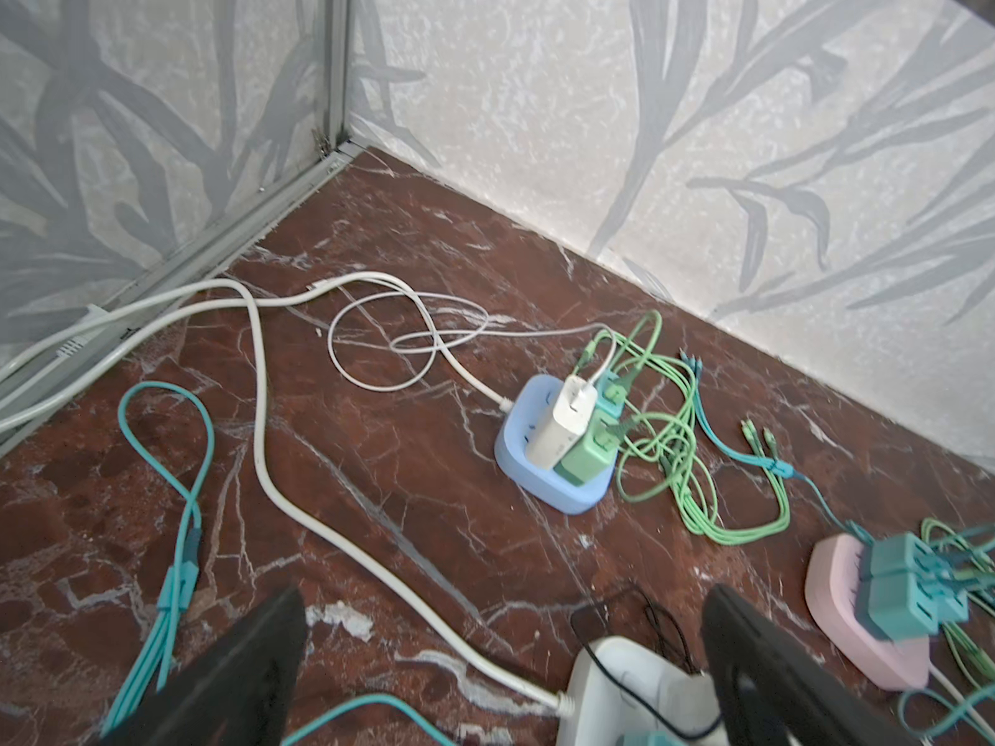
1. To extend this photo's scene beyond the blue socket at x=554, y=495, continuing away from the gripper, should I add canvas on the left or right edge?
right
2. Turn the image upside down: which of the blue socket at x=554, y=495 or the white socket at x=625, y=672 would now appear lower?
the blue socket
